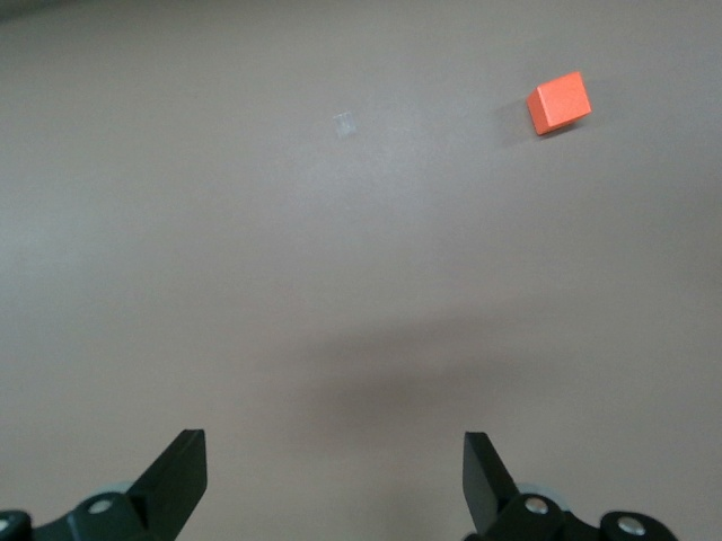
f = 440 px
pixel <551, 388> depth (cm): 58
pixel <393, 140> depth (from camera) (cm): 56
pixel <688, 177> depth (from camera) (cm): 53
distance from pixel <604, 147> to pixel <688, 177> (cm): 11
